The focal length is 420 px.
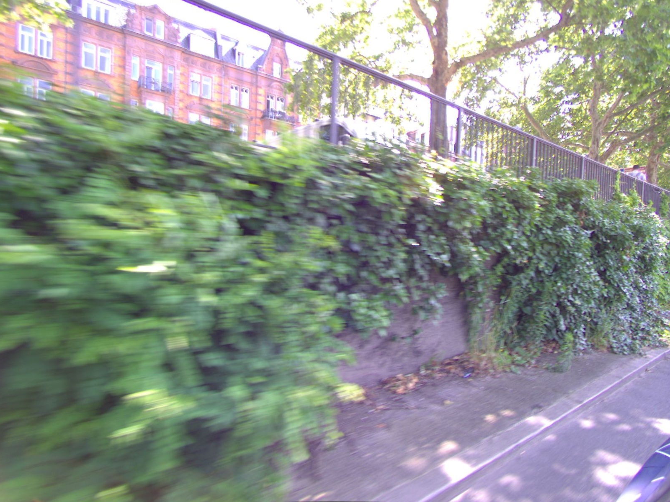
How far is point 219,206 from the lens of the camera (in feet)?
7.65

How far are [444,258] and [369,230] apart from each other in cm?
98

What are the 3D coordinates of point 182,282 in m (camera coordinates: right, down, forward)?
(-0.80, 0.16, 2.20)

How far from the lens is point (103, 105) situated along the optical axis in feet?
7.75

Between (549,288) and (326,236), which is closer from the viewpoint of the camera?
(326,236)

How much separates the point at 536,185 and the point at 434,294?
1.99 metres

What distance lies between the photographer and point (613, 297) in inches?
243

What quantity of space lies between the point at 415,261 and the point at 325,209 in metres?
1.30

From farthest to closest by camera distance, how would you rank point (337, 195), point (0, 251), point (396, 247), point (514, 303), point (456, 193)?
point (514, 303)
point (456, 193)
point (396, 247)
point (337, 195)
point (0, 251)

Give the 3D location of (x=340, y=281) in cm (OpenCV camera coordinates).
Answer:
(4, 22, 312)

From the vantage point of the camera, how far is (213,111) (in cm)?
235

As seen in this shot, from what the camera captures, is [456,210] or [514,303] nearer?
[456,210]

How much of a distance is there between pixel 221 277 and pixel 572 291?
16.6 ft

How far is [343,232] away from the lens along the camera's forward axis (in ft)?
9.49

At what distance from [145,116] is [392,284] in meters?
2.59

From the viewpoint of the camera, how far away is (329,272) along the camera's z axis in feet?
9.50

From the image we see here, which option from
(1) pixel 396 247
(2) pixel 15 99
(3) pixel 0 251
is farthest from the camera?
(1) pixel 396 247

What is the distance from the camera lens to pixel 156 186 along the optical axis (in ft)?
7.64

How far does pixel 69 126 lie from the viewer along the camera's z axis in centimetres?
210

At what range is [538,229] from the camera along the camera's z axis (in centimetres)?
516

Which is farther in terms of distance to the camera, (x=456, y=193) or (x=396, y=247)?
(x=456, y=193)

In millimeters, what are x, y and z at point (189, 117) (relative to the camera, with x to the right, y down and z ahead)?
(-847, -748, 2412)

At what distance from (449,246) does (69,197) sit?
3.29 metres
